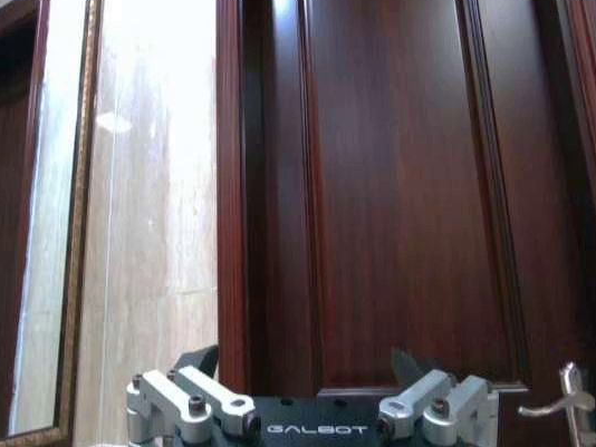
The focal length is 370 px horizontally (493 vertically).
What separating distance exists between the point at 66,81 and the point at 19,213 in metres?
0.388

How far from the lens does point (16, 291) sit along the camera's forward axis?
3.903 feet

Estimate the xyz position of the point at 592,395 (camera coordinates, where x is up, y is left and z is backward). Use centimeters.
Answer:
(-24.1, -54.8, -67.8)

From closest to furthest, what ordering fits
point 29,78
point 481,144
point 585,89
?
point 585,89 → point 481,144 → point 29,78

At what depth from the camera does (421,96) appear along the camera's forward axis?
89.4 cm

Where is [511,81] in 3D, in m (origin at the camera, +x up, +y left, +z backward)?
(0.235, -0.473, -0.816)

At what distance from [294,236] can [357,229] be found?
0.561ft

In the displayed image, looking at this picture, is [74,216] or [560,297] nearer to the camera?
[560,297]

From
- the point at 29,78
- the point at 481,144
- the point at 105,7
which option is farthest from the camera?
the point at 29,78

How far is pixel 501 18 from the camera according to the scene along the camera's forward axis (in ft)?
2.771

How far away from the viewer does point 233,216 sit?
91.0 cm

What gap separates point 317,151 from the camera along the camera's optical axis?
0.982m

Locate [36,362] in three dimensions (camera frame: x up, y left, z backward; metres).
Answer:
(-0.325, 0.813, -1.088)

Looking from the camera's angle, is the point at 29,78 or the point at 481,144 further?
the point at 29,78

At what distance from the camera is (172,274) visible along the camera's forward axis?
3.220 feet

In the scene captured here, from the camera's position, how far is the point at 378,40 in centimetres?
95.7

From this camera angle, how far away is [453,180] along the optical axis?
0.838 m

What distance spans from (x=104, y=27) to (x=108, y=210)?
491 mm

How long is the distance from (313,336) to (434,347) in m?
0.288

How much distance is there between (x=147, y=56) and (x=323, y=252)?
2.427 ft

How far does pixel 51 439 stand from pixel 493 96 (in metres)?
1.132

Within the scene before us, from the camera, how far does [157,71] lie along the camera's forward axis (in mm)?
1122

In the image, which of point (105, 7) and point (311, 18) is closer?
point (311, 18)
